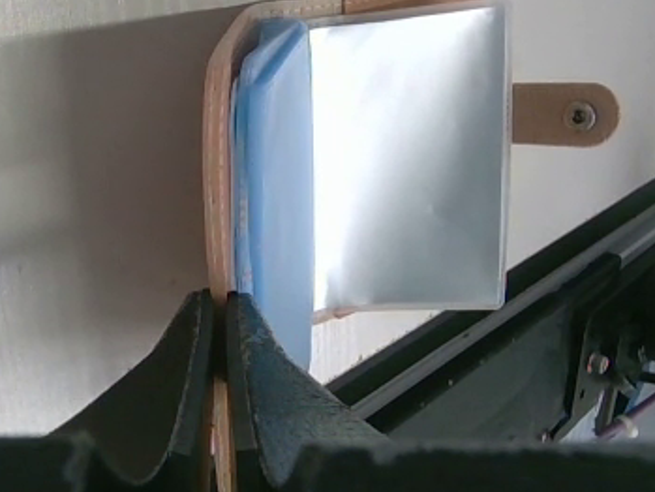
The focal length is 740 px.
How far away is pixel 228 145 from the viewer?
5.56 inches

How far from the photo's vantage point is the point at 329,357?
10.07 inches

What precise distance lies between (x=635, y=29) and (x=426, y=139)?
0.225 meters

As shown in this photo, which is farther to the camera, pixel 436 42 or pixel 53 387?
pixel 436 42

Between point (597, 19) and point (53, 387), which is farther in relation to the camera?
point (597, 19)

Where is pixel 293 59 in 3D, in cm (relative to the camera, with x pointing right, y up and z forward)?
(-0.8, 4.1, 15.9)

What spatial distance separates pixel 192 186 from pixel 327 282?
0.053 m

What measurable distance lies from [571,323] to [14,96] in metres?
0.340

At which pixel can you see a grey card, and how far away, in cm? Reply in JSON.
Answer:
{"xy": [408, 164], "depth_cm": 21.5}

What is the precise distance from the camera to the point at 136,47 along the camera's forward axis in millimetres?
163

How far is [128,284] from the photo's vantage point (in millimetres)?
181

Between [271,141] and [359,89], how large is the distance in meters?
0.060

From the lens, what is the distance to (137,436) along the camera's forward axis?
0.076m

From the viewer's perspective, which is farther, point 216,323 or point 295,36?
point 295,36

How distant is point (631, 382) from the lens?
479 mm

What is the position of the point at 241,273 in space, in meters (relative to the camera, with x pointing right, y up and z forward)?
(-0.018, -0.005, 0.146)

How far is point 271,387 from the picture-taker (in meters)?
0.094

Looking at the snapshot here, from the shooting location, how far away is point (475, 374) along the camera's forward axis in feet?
1.128

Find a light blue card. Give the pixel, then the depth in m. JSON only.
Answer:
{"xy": [271, 201], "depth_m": 0.152}
